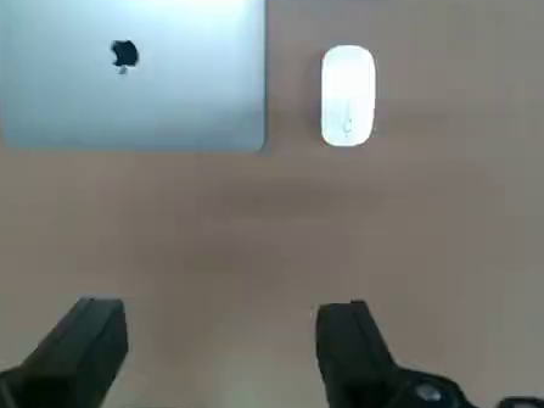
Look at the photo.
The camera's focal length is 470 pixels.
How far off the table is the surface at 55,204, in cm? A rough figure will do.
0 cm
